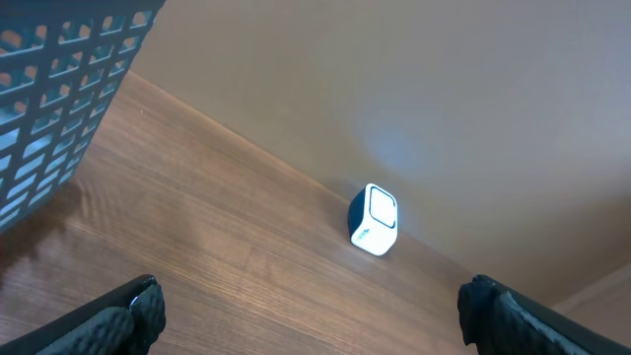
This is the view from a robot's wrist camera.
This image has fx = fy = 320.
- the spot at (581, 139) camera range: 26.3 in
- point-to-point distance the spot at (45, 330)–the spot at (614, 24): 31.6 in
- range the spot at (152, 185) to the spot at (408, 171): 20.3 in
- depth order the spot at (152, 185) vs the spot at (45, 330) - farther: the spot at (152, 185)
